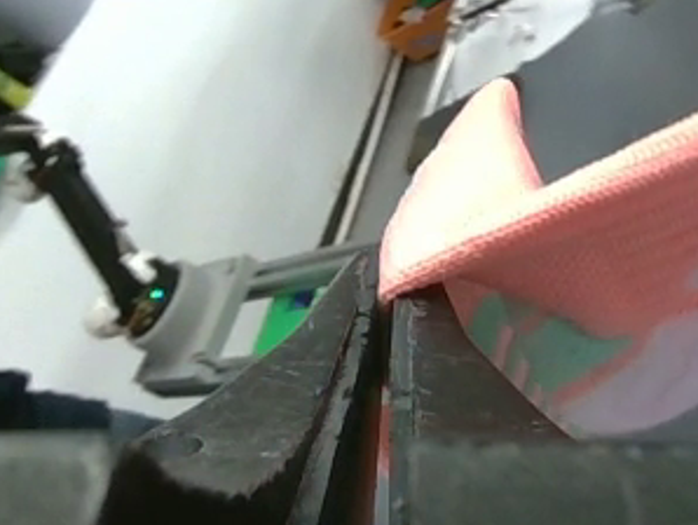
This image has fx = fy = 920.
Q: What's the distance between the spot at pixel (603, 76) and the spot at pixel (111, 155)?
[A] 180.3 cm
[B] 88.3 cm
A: A
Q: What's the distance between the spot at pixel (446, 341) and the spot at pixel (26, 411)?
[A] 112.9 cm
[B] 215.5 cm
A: A
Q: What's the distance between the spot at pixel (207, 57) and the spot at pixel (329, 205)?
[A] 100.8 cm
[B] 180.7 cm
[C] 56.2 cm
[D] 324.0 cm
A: C
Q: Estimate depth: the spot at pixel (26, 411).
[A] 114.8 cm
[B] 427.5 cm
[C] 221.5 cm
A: A
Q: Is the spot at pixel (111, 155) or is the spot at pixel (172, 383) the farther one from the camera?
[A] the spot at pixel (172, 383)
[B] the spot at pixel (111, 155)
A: B
